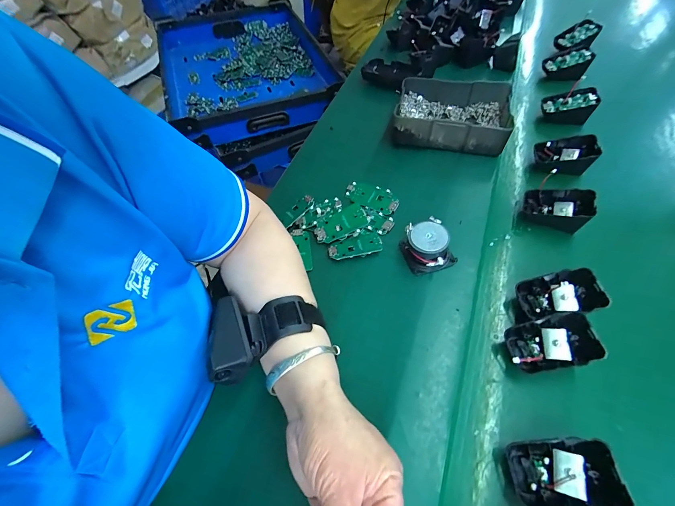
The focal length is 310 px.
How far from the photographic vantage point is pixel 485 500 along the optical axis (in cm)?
24.2

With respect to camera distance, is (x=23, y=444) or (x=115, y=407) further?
(x=115, y=407)

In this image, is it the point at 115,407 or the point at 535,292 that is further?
the point at 535,292

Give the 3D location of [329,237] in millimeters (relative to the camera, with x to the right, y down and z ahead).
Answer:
(-10, -19, 383)

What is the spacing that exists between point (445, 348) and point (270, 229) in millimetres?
210

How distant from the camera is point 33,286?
0.449 feet

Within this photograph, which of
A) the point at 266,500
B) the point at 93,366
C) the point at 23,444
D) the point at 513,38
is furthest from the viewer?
the point at 513,38

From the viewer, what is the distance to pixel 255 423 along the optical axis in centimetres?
29.4

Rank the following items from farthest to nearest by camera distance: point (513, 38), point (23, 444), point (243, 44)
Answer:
point (243, 44) → point (513, 38) → point (23, 444)

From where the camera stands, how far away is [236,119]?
0.743 m

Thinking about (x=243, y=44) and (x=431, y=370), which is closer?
(x=431, y=370)

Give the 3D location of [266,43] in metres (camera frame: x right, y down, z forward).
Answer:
(-0.243, -0.722, 1.053)

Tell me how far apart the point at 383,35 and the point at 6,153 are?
71.3 centimetres

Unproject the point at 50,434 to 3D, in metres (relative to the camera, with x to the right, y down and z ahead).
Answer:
(-0.152, 0.096, 0.162)

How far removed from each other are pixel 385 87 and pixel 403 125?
0.561 ft

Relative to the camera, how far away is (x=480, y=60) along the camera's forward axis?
579 millimetres

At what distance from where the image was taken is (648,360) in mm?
620

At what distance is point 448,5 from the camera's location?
0.602 metres

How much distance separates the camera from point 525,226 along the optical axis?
0.380 m

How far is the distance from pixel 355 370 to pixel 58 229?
24.9cm

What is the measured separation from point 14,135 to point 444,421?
0.338m

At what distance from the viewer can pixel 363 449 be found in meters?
0.196

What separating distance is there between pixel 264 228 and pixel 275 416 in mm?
183
